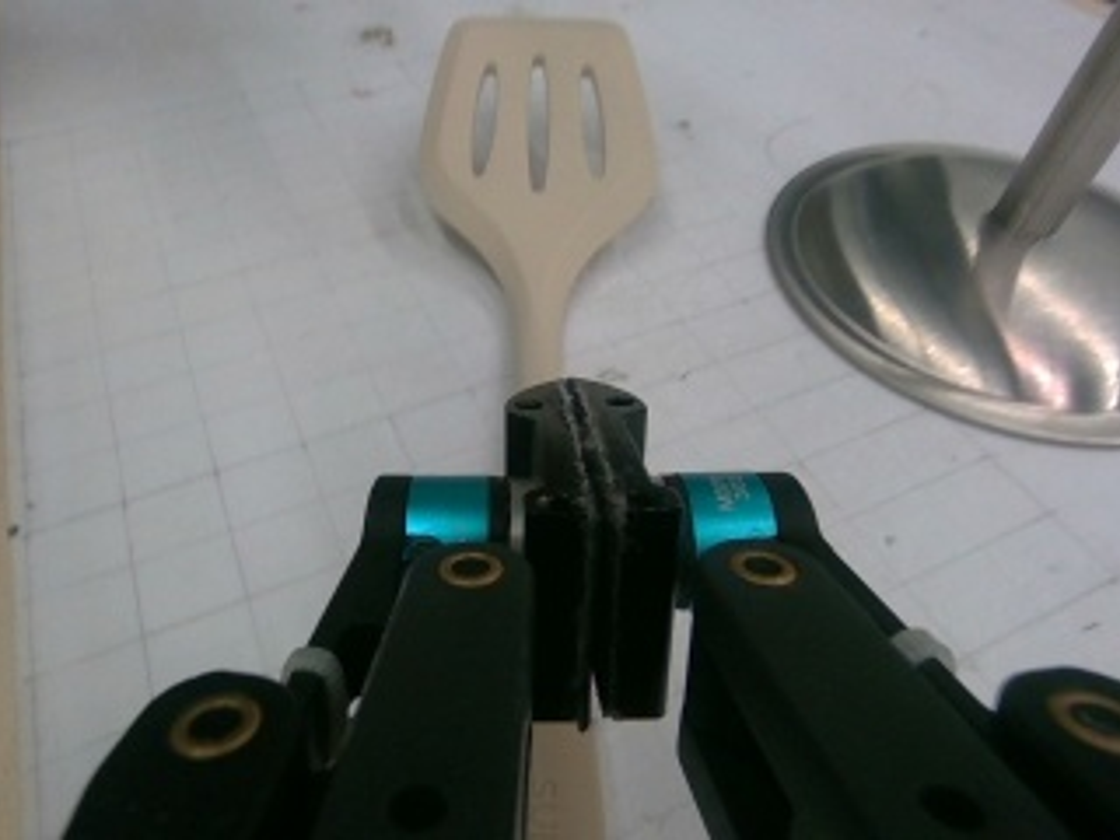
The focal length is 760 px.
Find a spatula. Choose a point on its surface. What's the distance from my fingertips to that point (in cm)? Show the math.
Where the fingertips would meet: at (550, 463), depth ≈ 11.2 cm
Spatula: at (537, 138), depth ≈ 27.0 cm
Ahead = object depth − fingertip depth = 27.0 − 11.2 = 15.8 cm
Right of the fingertips ≈ 0.8 cm
Down from the fingertips ≈ -10.6 cm
Total distance = √(ahead² + right² + down²) = √(15.8² + 0.8² + (-10.6)²) = 19.0 cm
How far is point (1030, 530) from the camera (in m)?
0.187
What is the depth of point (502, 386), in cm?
21.8
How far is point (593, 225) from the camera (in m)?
0.240
